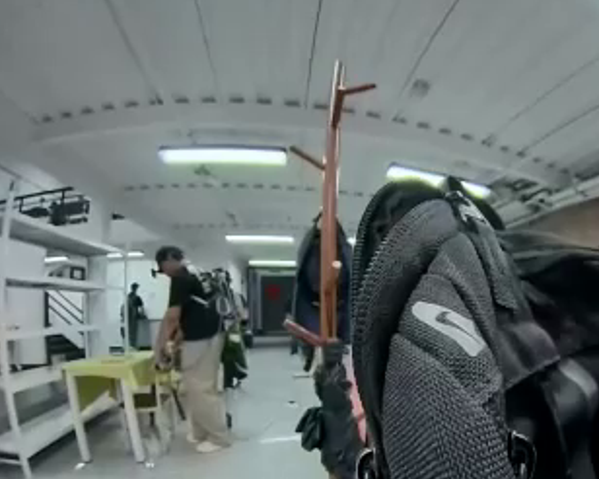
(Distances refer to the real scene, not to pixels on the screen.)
What's the straight distance from point (547, 222) over to point (364, 152)? 264 cm
What's the straight distance from point (561, 228) over to point (463, 433)? 438 cm
What's the straight distance from point (358, 106) over to point (240, 431)? 322 cm
Report the depth value at point (240, 431). 256 cm
Find the distance between point (364, 152) and the camera. 345 cm
